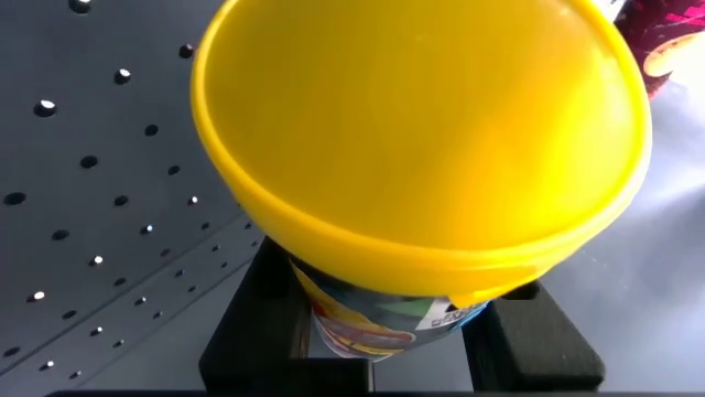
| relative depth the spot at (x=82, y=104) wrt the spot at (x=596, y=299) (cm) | -11 |
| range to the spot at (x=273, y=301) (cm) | 8 |
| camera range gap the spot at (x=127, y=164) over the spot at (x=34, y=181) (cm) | 2 |
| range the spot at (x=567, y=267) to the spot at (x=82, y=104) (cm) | 30 |
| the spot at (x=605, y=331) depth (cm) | 23 |
